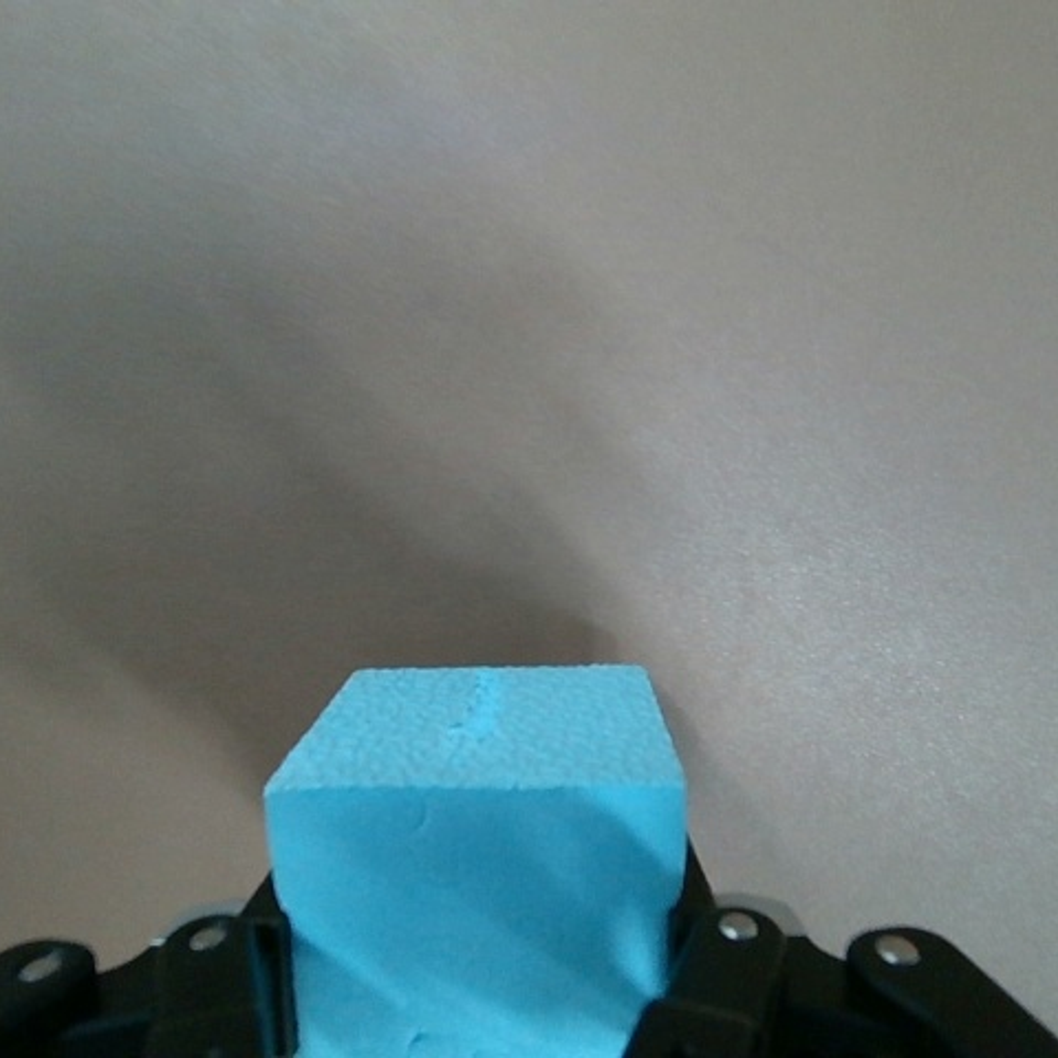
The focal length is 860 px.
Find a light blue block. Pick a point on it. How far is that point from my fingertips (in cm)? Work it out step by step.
Where the fingertips would meet: pixel (495, 843), depth: about 16.4 cm
Light blue block: pixel (474, 825), depth: about 11.9 cm
Forward = object depth - fingertip depth = 11.9 - 16.4 = -4.5 cm
Right of the fingertips: about 0.0 cm
Down from the fingertips: about -1.9 cm
Straight-line distance = sqrt(forward^2 + right^2 + down^2) = sqrt((-4.5)^2 + 0.0^2 + (-1.9)^2) = 4.9 cm
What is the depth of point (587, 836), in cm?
11.9
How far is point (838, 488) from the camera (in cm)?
18.9
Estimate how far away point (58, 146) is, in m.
0.182
